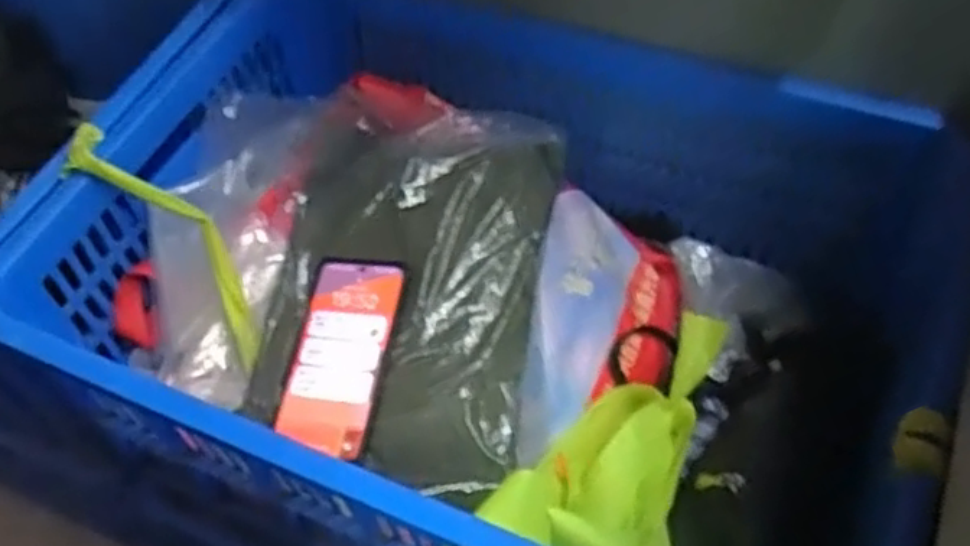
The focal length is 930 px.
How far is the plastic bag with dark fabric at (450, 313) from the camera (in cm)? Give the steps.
Edge pixels: (377, 77), (377, 473)
True size ≈ 32.1 cm
Size in pixels = 473 − 77 = 396 px
Distance from the camera = focal length × true size / size in pixels = 930 × 32.1 / 396 = 75.4 cm
